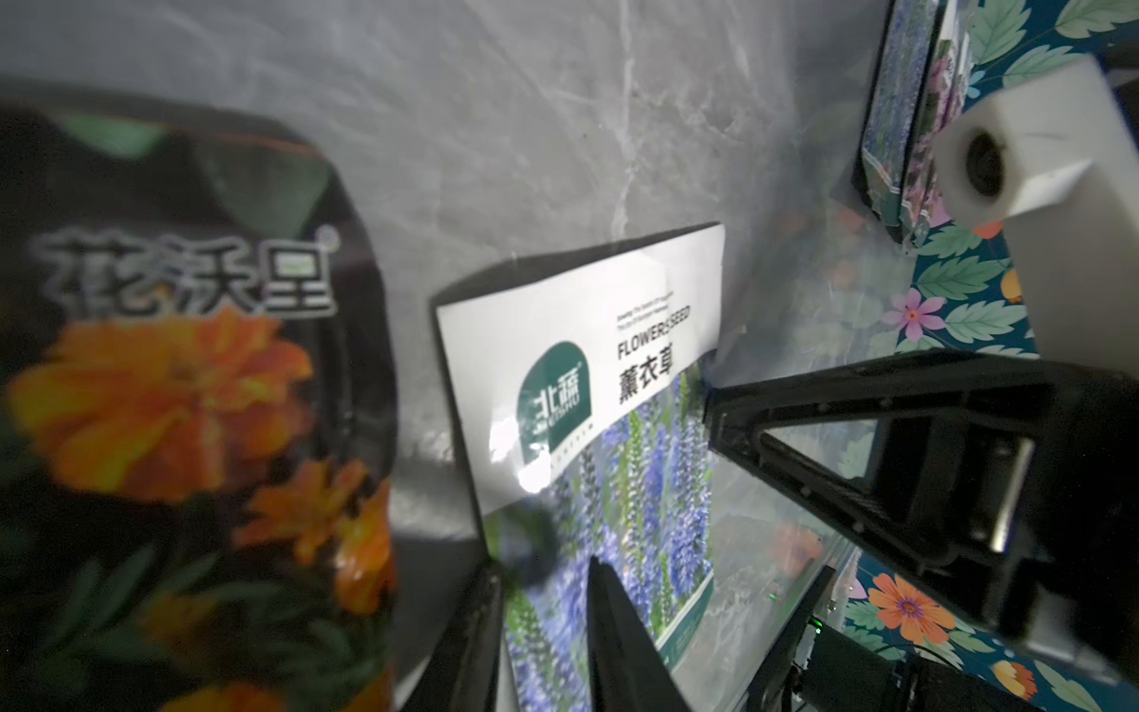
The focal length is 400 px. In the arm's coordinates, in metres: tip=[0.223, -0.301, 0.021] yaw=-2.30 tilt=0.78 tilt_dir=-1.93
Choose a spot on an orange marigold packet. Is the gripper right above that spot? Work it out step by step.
Orange marigold packet: pixel (185, 401)
Going straight down, the gripper lands at: (520, 557)
Offset right in the picture ≈ -0.058 m
Offset up in the picture ≈ 0.053 m
Picture right, in the arm's axes = (cos(yaw), sin(yaw)) = (cos(-2.30), sin(-2.30)) = (-0.666, -0.746)
Picture up, in the arm's axes = (-sin(yaw), cos(yaw)) = (0.746, -0.666)
Move = offset right * picture right + offset up * picture up = -0.058 * (-0.666, -0.746) + 0.053 * (0.746, -0.666) = (0.078, 0.008) m
Goal = tip + move = (0.223, -0.301) + (0.078, 0.008) = (0.301, -0.293) m
Length of the move = sqrt(0.078^2 + 0.008^2) = 0.078 m
Lined up (within 0.02 m)? 0.078 >= 0.02, so no
